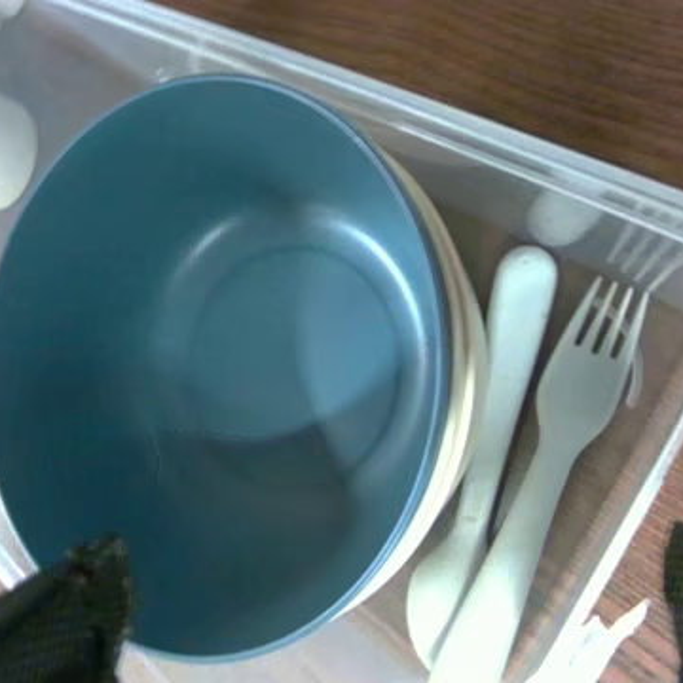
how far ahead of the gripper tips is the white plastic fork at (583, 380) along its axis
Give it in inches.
4.7
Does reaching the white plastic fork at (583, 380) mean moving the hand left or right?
right
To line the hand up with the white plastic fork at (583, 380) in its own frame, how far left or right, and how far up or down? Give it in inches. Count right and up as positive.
[2.7, -1.2]
